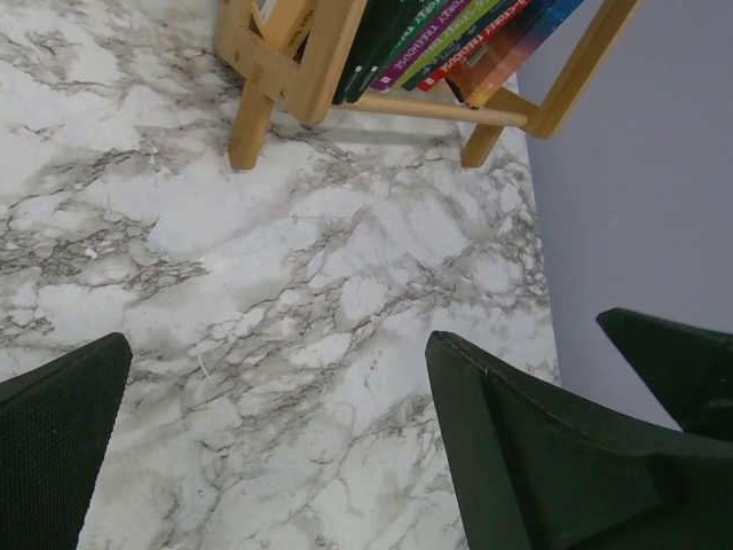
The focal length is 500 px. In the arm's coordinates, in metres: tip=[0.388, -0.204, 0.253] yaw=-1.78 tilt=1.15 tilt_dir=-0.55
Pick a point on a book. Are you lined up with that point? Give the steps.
Book: pixel (480, 75)
Spot straight below the gripper: (73, 352)
Offset right in the picture ≈ 0.308 m
Offset up in the picture ≈ 0.259 m
Picture right, in the arm's axes = (cos(yaw), sin(yaw)) = (cos(-1.78), sin(-1.78)) = (-0.208, -0.978)
Picture up, in the arm's axes = (-sin(yaw), cos(yaw)) = (0.978, -0.208)
Move = offset right × picture right + offset up × picture up = 0.308 × (-0.208, -0.978) + 0.259 × (0.978, -0.208) = (0.189, -0.355) m
New position = tip + move = (0.388, -0.204) + (0.189, -0.355) = (0.577, -0.559) m
Distance to move = √(0.189² + (-0.355)²) = 0.402 m
Lined up (within 0.02 m)? 0.402 ≥ 0.02, so no
